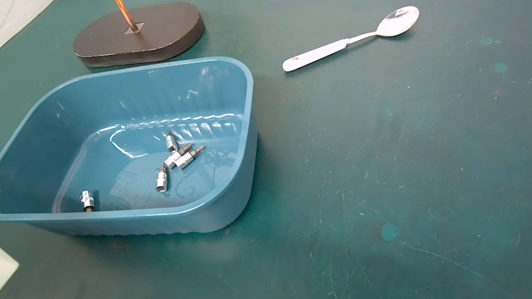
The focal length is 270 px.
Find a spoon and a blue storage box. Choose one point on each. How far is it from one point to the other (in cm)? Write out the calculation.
Spoon: pixel (401, 19), depth ≈ 36.2 cm
Blue storage box: pixel (88, 140), depth ≈ 34.3 cm
Gap across the image ≈ 43.2 cm
Depth gap = 36.2 − 34.3 = 1.9 cm
Distance = √(gap across the image² + depth gap²) = √(43.2² + 1.9²) = 43.2 cm
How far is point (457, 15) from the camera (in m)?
0.367
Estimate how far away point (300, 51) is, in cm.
38.1
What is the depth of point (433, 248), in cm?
22.2
